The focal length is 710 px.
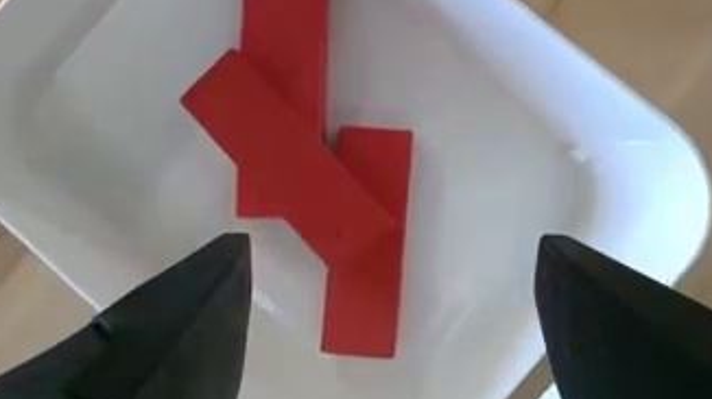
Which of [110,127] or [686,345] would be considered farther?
[110,127]

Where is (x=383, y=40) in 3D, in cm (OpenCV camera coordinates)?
(1.0, -5.7, 25.1)

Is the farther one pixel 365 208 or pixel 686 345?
pixel 365 208

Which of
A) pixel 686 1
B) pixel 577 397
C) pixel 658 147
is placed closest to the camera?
pixel 577 397

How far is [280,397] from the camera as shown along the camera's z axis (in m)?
0.251

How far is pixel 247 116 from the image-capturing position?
22.5 centimetres

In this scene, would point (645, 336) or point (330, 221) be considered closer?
point (645, 336)

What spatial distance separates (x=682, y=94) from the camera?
9.81 inches

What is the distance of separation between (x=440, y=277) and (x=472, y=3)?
0.104m

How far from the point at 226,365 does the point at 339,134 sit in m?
0.156

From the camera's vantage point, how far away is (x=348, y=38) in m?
0.252

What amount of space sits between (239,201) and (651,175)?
12.9 centimetres

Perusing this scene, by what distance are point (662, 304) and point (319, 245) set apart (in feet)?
0.488

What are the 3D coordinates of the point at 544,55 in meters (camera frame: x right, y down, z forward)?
(0.050, -0.038, 0.185)

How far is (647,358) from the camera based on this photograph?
80 millimetres

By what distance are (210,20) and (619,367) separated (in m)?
0.208

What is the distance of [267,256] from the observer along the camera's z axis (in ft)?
0.844

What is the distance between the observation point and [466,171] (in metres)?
0.252

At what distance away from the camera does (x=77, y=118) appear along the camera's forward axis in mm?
259

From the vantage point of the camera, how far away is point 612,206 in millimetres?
230

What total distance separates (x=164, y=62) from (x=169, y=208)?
0.054 meters

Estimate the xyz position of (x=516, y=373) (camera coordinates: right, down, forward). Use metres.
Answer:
(0.056, 0.061, 0.254)

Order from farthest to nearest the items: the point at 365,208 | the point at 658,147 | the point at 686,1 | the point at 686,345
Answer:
the point at 686,1
the point at 365,208
the point at 658,147
the point at 686,345
